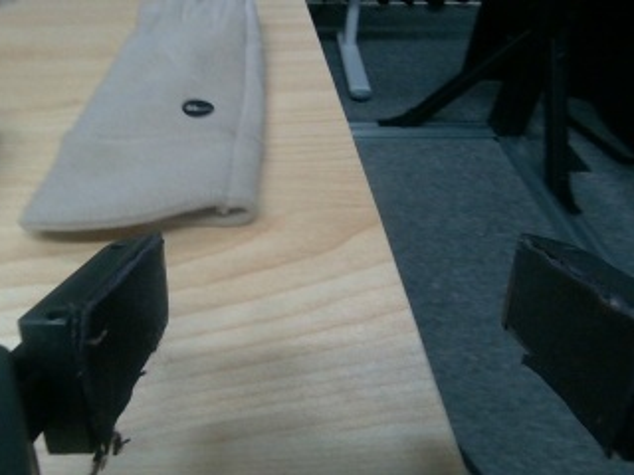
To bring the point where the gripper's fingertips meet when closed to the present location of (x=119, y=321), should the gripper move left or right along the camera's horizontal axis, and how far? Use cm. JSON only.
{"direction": "left", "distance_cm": 3.5}

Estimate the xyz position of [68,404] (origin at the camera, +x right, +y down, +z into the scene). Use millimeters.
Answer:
(-37, 25, 62)

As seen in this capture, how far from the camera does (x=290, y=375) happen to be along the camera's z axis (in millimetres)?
128

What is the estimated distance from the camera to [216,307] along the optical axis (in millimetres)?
143

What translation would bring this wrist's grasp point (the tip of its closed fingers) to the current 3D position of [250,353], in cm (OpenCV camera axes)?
(-2.3, 2.9, 1.9)

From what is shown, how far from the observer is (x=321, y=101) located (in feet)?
0.79

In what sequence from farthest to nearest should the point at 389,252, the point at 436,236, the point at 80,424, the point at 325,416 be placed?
1. the point at 436,236
2. the point at 389,252
3. the point at 325,416
4. the point at 80,424

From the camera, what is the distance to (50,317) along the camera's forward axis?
0.192ft

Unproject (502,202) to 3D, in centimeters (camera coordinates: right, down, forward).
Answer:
(44.3, -8.3, 106.1)

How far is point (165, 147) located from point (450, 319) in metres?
0.72

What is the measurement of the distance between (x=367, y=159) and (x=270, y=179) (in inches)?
38.60

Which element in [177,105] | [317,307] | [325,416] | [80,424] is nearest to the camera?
[80,424]

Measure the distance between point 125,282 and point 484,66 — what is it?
120.1 centimetres

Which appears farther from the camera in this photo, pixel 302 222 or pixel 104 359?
pixel 302 222

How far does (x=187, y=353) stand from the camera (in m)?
0.13

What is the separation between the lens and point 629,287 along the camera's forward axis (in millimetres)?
71

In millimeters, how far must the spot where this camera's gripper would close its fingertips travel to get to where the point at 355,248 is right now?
54

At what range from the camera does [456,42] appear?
1664mm

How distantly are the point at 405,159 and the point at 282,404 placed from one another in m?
1.09

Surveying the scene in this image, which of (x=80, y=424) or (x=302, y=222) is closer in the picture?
(x=80, y=424)

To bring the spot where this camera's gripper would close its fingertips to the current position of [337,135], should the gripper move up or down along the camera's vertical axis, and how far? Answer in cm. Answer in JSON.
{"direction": "up", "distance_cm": 5.8}

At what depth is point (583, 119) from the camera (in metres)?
1.28

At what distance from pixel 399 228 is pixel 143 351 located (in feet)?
3.01

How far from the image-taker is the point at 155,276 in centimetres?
8.4

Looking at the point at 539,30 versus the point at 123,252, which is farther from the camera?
the point at 539,30

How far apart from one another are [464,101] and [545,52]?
36.2 centimetres

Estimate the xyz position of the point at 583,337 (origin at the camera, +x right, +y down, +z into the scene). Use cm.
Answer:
(4.5, 1.7, 7.4)
